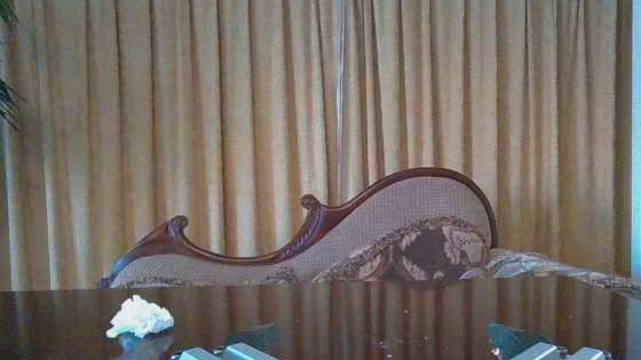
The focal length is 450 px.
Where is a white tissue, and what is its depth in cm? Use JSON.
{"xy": [141, 317], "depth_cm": 47.5}
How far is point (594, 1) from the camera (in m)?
2.50
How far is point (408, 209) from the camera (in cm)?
187.8
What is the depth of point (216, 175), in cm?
239.3
